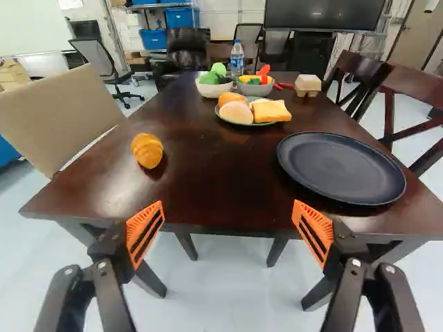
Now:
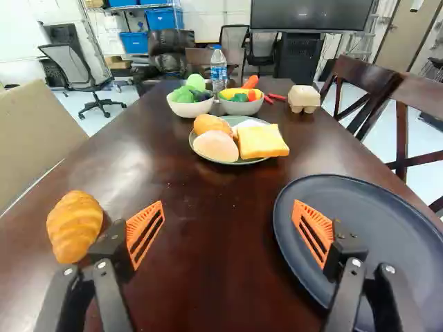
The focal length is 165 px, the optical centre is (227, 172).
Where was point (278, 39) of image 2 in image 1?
[291, 37]
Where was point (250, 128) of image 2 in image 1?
[262, 102]
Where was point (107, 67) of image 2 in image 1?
[127, 62]
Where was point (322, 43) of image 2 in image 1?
[333, 42]
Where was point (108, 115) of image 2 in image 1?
[128, 106]
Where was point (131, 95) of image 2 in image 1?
[148, 89]
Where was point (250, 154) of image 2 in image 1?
[262, 118]
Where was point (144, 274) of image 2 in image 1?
[194, 175]
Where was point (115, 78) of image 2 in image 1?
[135, 73]
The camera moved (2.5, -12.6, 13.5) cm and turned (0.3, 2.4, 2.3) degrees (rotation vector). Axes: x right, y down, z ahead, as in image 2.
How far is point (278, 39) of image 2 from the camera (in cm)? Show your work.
Match in image 1: (291, 37)
Lens distortion: small
Corrected for the turn = (291, 37) rotated by (-0.3, -2.4, -2.3) degrees = (278, 38)
Disparity in y = 38 - 39 = -1 px, too small to triangulate
Depth ~ 297.1 cm
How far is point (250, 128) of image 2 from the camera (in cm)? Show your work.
Match in image 1: (262, 102)
Lens distortion: small
Corrected for the turn = (262, 102) rotated by (-0.3, -2.4, -2.3) degrees = (252, 102)
Disparity in y = 102 - 128 = -26 px
Pixels from centre = 102 - 172 = -70 px
Depth = (focal length * move down - pixels from centre * move ahead) / disparity = (165 * (-12.6) - (-70) * 13.5) / (-26) = (-2079 - (-945)) / (-26) = -1134 / (-26) = 43.6 cm
